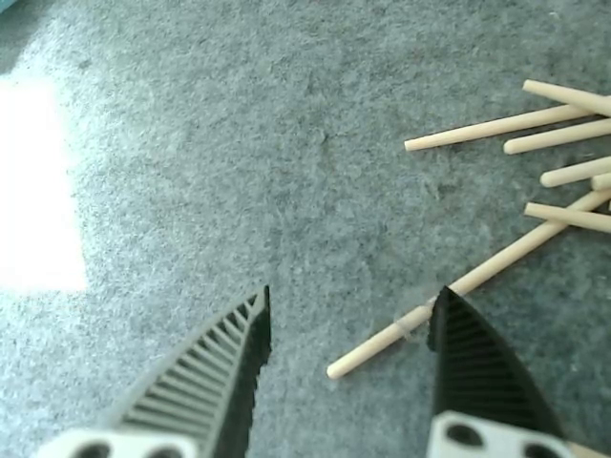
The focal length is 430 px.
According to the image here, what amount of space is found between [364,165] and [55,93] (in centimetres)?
21.9

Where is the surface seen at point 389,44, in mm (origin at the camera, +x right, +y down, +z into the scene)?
(41, -90, 209)

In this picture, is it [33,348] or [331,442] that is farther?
[33,348]

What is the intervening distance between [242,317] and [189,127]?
153 mm

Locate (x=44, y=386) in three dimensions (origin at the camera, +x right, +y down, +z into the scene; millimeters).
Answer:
(-128, 77, 212)

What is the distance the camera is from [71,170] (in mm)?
255

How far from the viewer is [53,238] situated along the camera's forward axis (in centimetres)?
24.2

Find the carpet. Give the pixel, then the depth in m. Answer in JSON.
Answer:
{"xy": [315, 143], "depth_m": 0.204}

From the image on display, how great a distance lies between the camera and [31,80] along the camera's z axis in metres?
0.298

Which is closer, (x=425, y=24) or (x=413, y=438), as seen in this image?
(x=413, y=438)

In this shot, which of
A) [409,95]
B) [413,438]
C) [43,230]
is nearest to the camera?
[413,438]

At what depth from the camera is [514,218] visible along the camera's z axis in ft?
0.540

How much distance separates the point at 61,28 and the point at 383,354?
31.2 centimetres

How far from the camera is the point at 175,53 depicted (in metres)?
0.258

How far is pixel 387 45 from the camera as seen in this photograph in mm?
209

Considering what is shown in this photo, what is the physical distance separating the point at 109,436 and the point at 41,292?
0.192 meters

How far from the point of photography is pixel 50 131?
27.3 cm

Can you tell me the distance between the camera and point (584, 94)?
166 millimetres
